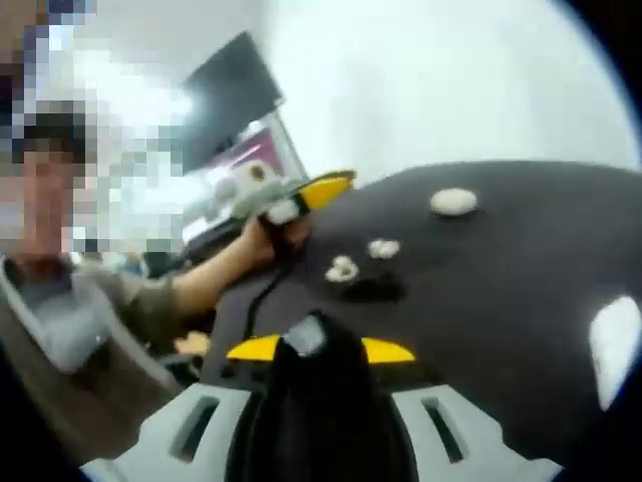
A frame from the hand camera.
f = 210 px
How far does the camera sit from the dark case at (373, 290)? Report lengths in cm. 17.3 centimetres
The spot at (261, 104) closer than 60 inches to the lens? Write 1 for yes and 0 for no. 1
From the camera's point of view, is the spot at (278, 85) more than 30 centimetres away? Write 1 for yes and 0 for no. 1
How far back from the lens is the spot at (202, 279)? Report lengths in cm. 32.1 centimetres
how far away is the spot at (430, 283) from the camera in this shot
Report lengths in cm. 14.6 centimetres
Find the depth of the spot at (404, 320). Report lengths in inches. 5.0 inches
